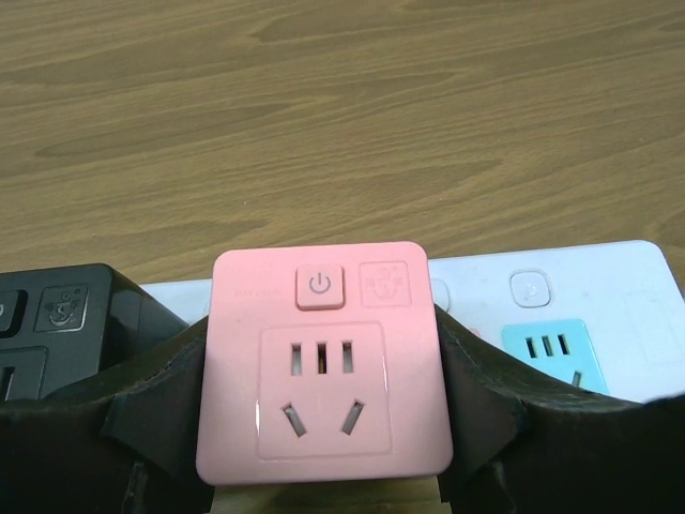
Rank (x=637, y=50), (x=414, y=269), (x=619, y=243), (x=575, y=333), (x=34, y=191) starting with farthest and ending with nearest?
1. (x=637, y=50)
2. (x=34, y=191)
3. (x=619, y=243)
4. (x=575, y=333)
5. (x=414, y=269)

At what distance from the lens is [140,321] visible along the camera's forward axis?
0.120 meters

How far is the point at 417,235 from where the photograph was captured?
201 mm

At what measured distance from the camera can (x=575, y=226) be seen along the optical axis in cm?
20.1

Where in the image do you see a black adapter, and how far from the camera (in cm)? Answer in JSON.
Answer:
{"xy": [65, 320], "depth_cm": 10.3}

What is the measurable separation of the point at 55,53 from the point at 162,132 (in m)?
0.098

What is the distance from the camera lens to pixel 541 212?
0.204 meters

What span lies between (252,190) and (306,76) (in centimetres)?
7.9

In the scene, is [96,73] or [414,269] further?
[96,73]

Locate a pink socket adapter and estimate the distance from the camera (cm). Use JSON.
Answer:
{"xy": [326, 365], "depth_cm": 10.9}

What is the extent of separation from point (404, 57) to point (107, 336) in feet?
0.715

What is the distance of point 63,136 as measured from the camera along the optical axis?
0.228 meters

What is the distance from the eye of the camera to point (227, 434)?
0.324 feet

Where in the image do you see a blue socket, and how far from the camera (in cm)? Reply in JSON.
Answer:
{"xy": [557, 351], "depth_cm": 15.2}

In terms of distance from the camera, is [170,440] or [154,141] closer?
[170,440]

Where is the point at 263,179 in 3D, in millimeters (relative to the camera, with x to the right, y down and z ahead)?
(-41, -41, 215)

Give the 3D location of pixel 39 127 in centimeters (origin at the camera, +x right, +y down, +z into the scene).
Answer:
(-16.9, -7.3, 23.1)

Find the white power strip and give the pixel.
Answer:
(598, 277)

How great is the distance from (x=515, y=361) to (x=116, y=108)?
0.799ft

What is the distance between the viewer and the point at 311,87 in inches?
9.37

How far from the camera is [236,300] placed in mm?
112
